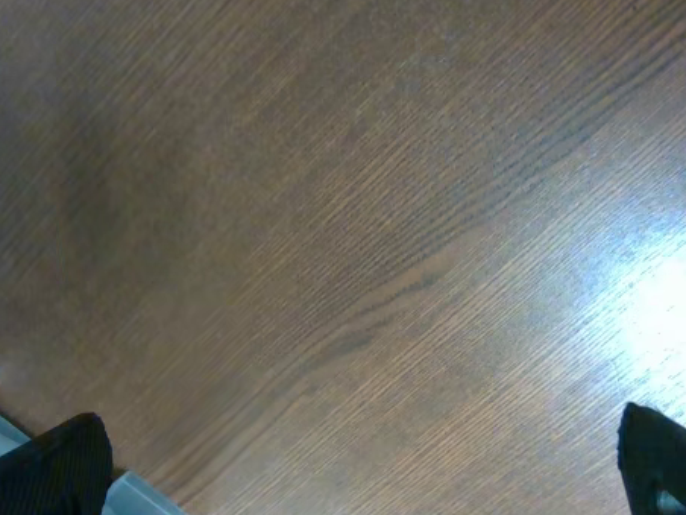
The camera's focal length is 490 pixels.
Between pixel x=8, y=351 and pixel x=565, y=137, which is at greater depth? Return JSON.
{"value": "pixel x=8, y=351"}

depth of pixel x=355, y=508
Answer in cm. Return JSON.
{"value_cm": 30}

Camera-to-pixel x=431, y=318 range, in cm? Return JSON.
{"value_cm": 28}

